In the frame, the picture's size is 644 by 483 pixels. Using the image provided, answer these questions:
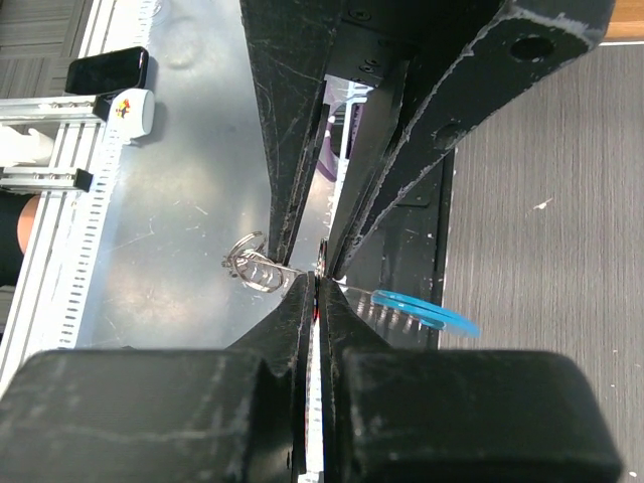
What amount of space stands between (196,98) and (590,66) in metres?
0.516

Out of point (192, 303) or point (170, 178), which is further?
point (170, 178)

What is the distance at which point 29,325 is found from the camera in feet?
1.841

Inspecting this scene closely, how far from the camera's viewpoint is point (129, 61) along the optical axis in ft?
1.944

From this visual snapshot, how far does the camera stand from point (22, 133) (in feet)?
2.126

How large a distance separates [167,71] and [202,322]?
1.263 feet

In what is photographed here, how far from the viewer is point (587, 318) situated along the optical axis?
16.13 inches

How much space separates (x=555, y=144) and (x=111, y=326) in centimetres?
60.8

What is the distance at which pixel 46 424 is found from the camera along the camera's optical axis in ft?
0.100

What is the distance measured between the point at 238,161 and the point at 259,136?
0.145 ft

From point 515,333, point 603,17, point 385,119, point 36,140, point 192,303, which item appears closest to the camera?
point 603,17

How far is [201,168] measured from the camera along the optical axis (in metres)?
0.548

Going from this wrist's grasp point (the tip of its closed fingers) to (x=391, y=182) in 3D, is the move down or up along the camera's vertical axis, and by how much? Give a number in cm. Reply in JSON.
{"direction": "up", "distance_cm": 3.6}

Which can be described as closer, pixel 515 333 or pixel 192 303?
pixel 515 333

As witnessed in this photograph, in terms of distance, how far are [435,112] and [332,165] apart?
412 mm

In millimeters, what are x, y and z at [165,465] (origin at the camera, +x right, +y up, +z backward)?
(-12, -17, -29)

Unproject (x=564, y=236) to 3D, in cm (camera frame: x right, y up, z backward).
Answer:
(26.5, 0.5, -43.1)

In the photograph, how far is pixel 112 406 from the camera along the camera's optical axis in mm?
31

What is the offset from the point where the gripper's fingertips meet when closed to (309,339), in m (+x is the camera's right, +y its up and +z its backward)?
(0.000, -0.005, 0.058)

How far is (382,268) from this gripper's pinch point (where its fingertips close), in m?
0.324

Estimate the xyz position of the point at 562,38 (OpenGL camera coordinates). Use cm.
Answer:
(4.5, 3.8, -7.3)

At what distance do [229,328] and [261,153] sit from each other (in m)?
0.233

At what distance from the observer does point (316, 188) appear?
1.666 ft

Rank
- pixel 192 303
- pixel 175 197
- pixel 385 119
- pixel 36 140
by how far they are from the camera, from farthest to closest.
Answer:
pixel 36 140, pixel 175 197, pixel 192 303, pixel 385 119

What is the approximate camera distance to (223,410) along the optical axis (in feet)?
0.103

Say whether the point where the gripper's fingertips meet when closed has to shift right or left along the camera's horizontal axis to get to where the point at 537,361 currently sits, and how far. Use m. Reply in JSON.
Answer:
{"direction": "right", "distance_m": 0.021}

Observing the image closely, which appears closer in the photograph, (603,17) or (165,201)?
(603,17)
